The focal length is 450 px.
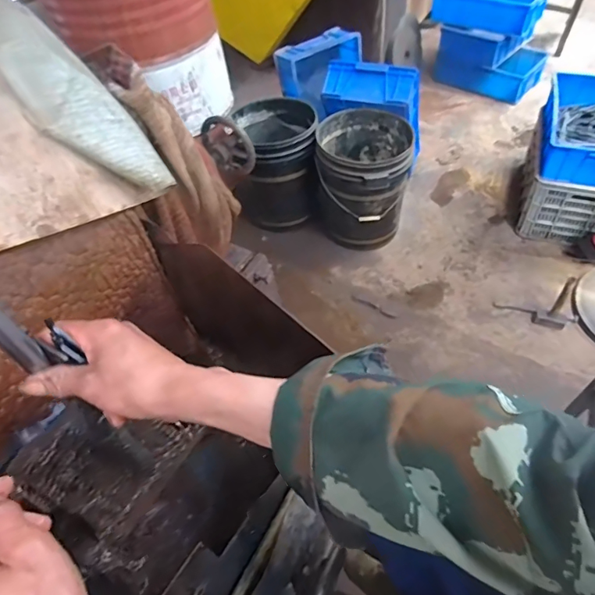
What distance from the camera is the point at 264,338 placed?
58.3 centimetres

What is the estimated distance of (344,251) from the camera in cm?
193.8

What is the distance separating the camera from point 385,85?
5.736ft

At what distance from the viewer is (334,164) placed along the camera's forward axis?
164.6 centimetres

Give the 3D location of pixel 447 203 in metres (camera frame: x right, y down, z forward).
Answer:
(0.716, -0.444, 2.114)

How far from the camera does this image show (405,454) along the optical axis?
287 millimetres

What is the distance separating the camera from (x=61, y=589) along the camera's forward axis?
280 mm

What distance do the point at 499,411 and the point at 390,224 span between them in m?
1.62

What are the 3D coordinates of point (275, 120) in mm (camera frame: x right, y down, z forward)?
(-92, -768, 2004)

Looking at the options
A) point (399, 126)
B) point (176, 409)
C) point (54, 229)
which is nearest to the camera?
point (176, 409)

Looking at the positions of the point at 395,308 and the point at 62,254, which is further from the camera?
the point at 395,308

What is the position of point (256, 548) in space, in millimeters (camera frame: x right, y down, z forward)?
(-44, 276, 490)

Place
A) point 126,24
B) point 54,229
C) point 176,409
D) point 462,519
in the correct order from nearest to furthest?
1. point 462,519
2. point 176,409
3. point 54,229
4. point 126,24

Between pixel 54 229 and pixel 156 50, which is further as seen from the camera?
pixel 156 50

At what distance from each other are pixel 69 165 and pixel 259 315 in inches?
10.25

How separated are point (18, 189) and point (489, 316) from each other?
1.55m

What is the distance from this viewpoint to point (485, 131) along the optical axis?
2.48m

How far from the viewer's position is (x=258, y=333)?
0.59m

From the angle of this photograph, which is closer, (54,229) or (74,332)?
(74,332)

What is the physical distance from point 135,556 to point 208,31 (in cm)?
182.4

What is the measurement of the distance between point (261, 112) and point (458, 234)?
38.47 inches

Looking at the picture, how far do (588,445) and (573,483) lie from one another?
0.099 ft

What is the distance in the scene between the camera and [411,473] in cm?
28.5
